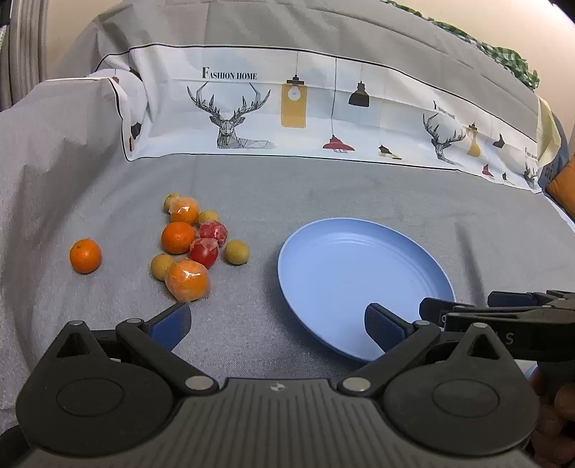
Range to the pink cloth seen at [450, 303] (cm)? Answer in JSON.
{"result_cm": null}

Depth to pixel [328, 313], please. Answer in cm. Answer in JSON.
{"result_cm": 24.8}

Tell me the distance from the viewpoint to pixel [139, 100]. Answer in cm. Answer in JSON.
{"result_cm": 45.7}

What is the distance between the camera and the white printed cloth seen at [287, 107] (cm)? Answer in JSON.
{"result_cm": 58.4}

